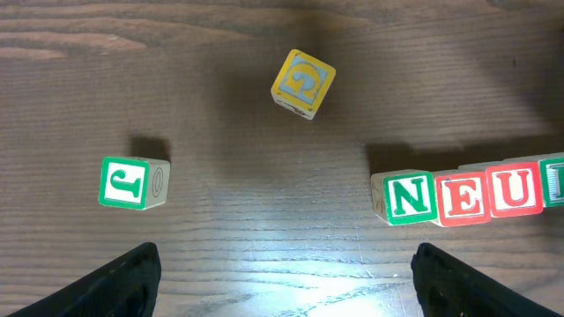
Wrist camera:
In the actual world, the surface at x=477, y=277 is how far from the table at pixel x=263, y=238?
Around 5.8 inches, point to point.
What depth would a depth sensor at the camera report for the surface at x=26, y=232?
Looks like 8.2 inches.
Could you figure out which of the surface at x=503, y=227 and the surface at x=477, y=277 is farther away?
The surface at x=503, y=227 is more distant.
